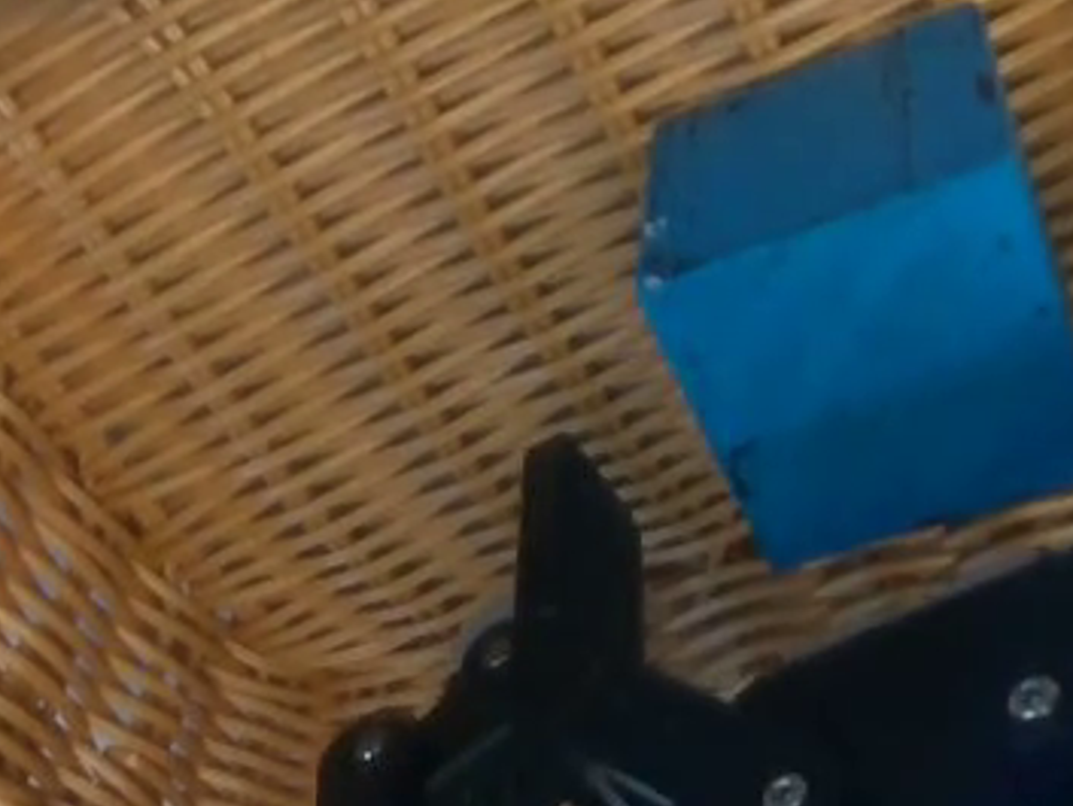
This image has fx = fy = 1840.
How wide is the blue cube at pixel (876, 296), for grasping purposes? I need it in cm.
I'd say 4.9 cm.
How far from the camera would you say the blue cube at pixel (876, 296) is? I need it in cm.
Depth: 23.0 cm.
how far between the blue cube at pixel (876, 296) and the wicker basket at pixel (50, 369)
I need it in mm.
Estimated: 145 mm.
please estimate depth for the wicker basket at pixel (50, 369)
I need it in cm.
Roughly 30.1 cm.
